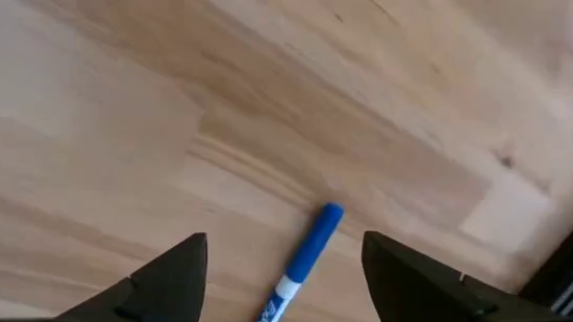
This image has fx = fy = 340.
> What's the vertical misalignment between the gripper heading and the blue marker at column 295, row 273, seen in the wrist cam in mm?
down: 59
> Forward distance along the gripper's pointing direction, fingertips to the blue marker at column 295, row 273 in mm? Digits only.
70
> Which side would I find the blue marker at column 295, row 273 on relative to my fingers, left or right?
right
